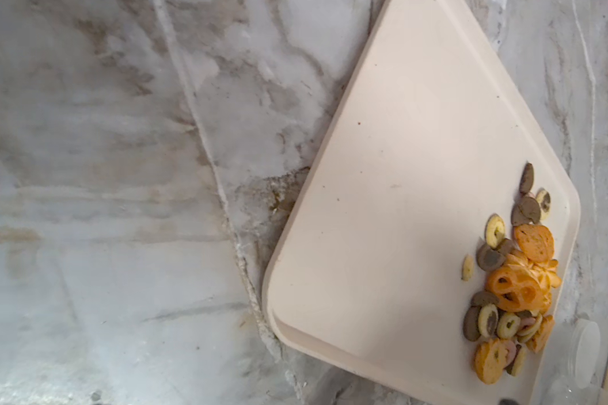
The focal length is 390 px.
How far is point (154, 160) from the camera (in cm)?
18.5
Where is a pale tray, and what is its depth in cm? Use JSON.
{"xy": [433, 137], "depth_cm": 30.3}
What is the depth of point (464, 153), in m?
0.330
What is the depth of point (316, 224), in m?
0.238
